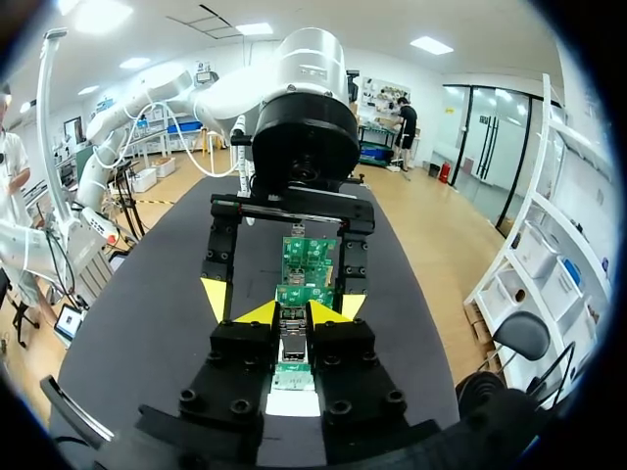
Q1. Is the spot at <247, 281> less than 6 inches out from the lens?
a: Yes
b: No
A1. b: No

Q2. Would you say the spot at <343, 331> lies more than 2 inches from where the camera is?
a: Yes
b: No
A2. a: Yes

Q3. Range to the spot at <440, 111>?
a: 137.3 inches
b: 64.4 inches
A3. a: 137.3 inches

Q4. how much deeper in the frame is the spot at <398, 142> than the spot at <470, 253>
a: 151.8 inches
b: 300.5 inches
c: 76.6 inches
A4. c: 76.6 inches

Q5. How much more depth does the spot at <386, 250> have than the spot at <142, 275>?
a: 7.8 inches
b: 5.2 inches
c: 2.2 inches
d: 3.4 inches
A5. b: 5.2 inches

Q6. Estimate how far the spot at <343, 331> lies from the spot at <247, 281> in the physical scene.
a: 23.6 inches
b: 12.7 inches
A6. b: 12.7 inches

